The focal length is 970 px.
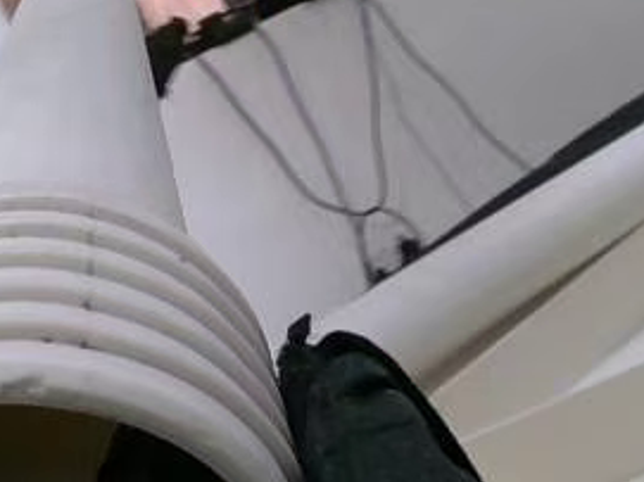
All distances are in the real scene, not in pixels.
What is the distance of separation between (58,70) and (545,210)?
266mm

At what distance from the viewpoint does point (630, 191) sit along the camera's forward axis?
39.7 cm

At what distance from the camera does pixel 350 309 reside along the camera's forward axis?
353 mm

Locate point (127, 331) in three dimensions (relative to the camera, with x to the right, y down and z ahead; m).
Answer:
(-0.014, 0.006, 0.068)

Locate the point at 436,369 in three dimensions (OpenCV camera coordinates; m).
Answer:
(0.039, 0.045, 0.343)

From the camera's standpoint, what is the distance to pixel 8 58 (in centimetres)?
16.5

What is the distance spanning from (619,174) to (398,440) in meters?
0.348

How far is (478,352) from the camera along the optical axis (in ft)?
1.148

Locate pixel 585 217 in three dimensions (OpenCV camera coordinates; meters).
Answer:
(0.099, -0.009, 0.386)

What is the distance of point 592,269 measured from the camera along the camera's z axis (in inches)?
14.81

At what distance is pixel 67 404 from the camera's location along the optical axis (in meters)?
0.062

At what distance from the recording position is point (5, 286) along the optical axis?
7.0 centimetres

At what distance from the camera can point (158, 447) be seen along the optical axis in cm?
6.7

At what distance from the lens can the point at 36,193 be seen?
0.080m
